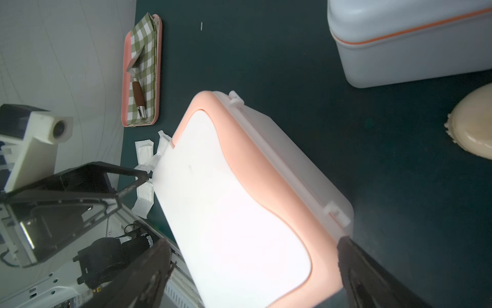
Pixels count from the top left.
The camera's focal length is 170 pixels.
Still short of the white lid near [361, 20] after the jaws advance 4.7 centimeters straight ahead? Return a boolean.
Answer:
true
In the wrist cam, what up/down offset separates the end effector's pointing axis from the white lid near [361, 20]? [centimeters]
Answer:
10.9 centimeters up
Lateral offset direction of the white lid near [361, 20] relative to the TCP: left or right?
Answer:
right
